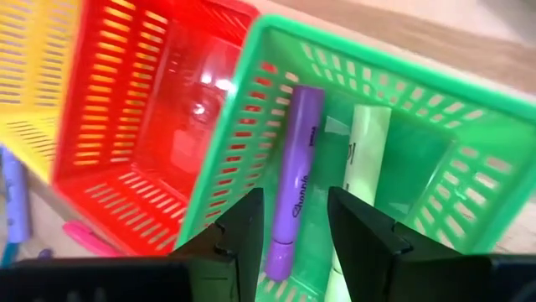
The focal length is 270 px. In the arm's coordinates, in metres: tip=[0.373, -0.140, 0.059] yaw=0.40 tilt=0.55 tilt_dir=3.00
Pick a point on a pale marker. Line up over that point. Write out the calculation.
Pale marker: pixel (362, 179)
Spot straight below the gripper: (335, 175)
Offset right in the picture ~ 0.017 m
Offset up in the picture ~ 0.001 m
Picture right, in the arm's axes = (cos(yaw), sin(yaw)) = (cos(0.40), sin(0.40)) = (0.921, 0.389)
Picture up, in the arm's axes = (-sin(yaw), cos(yaw)) = (-0.389, 0.921)
Move = offset right * picture right + offset up * picture up = 0.017 * (0.921, 0.389) + 0.001 * (-0.389, 0.921) = (0.015, 0.008) m
Target = tip + move = (0.373, -0.140) + (0.015, 0.008) = (0.388, -0.132) m
Distance to move = sqrt(0.015**2 + 0.008**2) = 0.017 m
Lined up before the move (within 0.02 m)? 0.017 < 0.02, so yes
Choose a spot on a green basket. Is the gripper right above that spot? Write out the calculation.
Green basket: pixel (368, 126)
Spot straight below the gripper: (335, 175)
Offset right in the picture ~ 0.020 m
Offset up in the picture ~ 0.029 m
Picture right, in the arm's axes = (cos(yaw), sin(yaw)) = (cos(0.40), sin(0.40)) = (0.921, 0.389)
Picture up, in the arm's axes = (-sin(yaw), cos(yaw)) = (-0.389, 0.921)
Move = offset right * picture right + offset up * picture up = 0.020 * (0.921, 0.389) + 0.029 * (-0.389, 0.921) = (0.007, 0.034) m
Target = tip + move = (0.373, -0.140) + (0.007, 0.034) = (0.380, -0.106) m
Distance to move = sqrt(0.007**2 + 0.034**2) = 0.035 m
Lined up (within 0.02 m)? 0.035 >= 0.02, so no
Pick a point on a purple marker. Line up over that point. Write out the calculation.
Purple marker: pixel (295, 179)
Spot straight below the gripper: (335, 175)
Offset right in the picture ~ -0.019 m
Offset up in the picture ~ -0.002 m
Picture right, in the arm's axes = (cos(yaw), sin(yaw)) = (cos(0.40), sin(0.40)) = (0.921, 0.389)
Picture up, in the arm's axes = (-sin(yaw), cos(yaw)) = (-0.389, 0.921)
Move = offset right * picture right + offset up * picture up = -0.019 * (0.921, 0.389) + (-0.002) * (-0.389, 0.921) = (-0.017, -0.009) m
Target = tip + move = (0.373, -0.140) + (-0.017, -0.009) = (0.356, -0.149) m
Distance to move = sqrt((-0.017)**2 + (-0.009)**2) = 0.019 m
Lined up before the move (within 0.02 m)? 0.019 < 0.02, so yes
